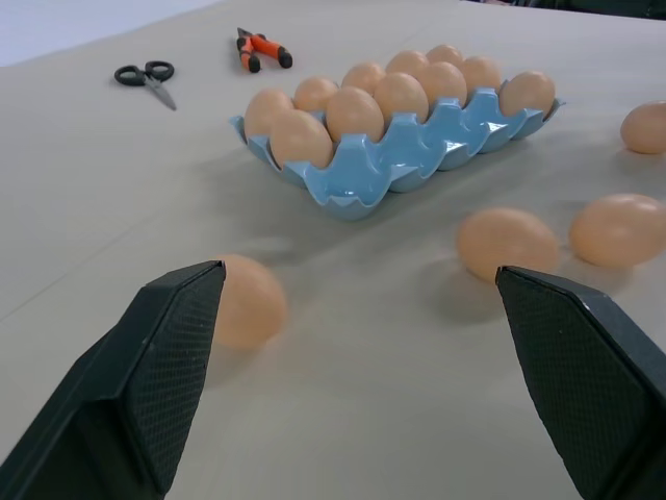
Of pixel (406, 324) and pixel (305, 127), the camera is farther from pixel (305, 127).
The camera sees pixel (517, 82) at a depth of 31 cm.
The distance separating pixel (305, 127) and pixel (517, 82) is roughly 17 cm.
The camera sees pixel (632, 354) at a depth of 6 cm.
Of pixel (55, 277) and pixel (617, 226), the more remote from the camera is pixel (55, 277).
A straight line from pixel (310, 178) to pixel (617, 226) would be 17 cm long.
Measured from the camera, pixel (310, 178) is 25 cm away.
